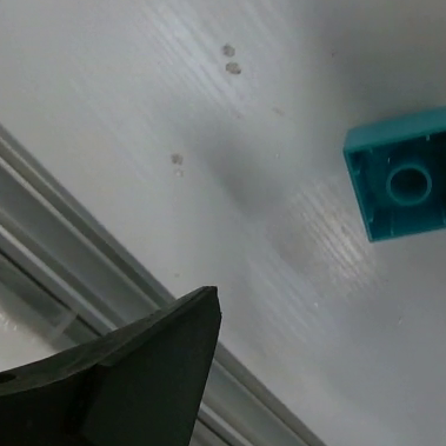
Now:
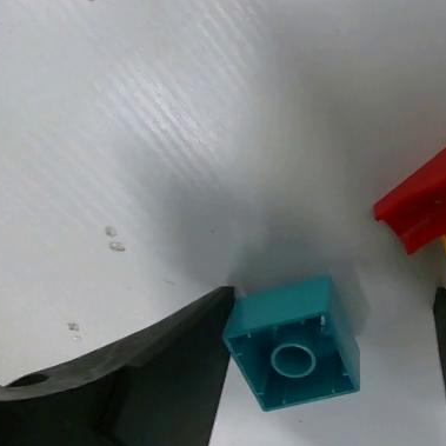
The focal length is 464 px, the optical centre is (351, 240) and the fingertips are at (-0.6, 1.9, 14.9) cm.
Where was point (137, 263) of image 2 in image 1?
[251, 87]
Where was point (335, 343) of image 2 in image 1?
out of view
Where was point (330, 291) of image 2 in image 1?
out of view
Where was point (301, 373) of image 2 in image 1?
[415, 200]
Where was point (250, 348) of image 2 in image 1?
[364, 170]
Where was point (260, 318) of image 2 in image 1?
[382, 136]
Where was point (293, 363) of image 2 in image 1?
[406, 190]
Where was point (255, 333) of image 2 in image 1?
[377, 149]
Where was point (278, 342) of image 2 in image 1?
[395, 164]
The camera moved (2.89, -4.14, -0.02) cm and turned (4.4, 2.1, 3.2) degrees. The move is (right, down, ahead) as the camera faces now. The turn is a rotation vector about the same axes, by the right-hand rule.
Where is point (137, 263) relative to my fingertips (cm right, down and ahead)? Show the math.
Match in image 1: (251, 87)
Lens distortion: small
Without the rotation = (251, 87) rotated by (-4.4, -2.1, -3.2) degrees = (228, 131)
Parallax in y = 131 - 263 = -132 px
Pixels from centre = 131 - 240 = -109 px
Depth = (focal length · move down - pixels from centre · move ahead) / parallax = (464 · (-4.14) - (-109) · (-0.02)) / (-132) = (-1920.96 - 2.18) / (-132) = -1923.14 / (-132) = 14.6 cm
Right of the camera = (x - centre x) · depth / focal length = (137 - 351) · 14.6 / 464 = -6.7 cm
Down from the camera = (y - centre y) · depth / focal length = (263 - 240) · 14.6 / 464 = 0.7 cm
Offset = (right, down, depth) - fingertips = (-6.7, 0.7, 14.6) - (-0.6, 1.9, 14.9) = (-6.1, -1.2, -0.3) cm
Between the fingers? no
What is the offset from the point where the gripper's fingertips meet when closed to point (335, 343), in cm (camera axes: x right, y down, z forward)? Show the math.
Match in image 1: out of view, so can't triangulate
Depth ≈ 13.0 cm
Right of the camera = (x - centre x) · depth / focal length = (335 - 351) · 13.0 / 464 = -0.4 cm
Down from the camera = (y - centre y) · depth / focal length = (343 - 240) · 13.0 / 464 = 2.9 cm
Offset = (right, down, depth) - fingertips = (-0.4, 2.9, 13.0) - (-0.6, 1.9, 14.9) = (0.2, 1.0, -1.9) cm
Between the fingers? yes
